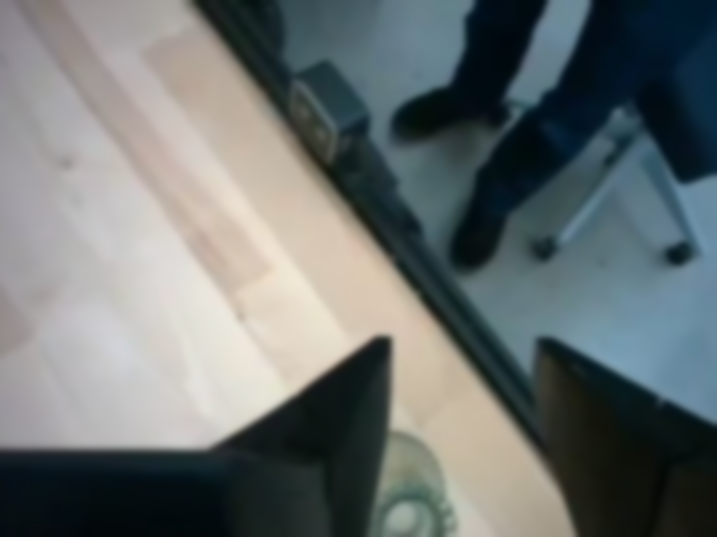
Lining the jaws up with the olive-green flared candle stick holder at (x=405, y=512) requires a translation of 1.7 cm to the left and 17.5 cm down.
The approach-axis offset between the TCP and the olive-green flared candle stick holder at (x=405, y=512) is 12.3 cm.
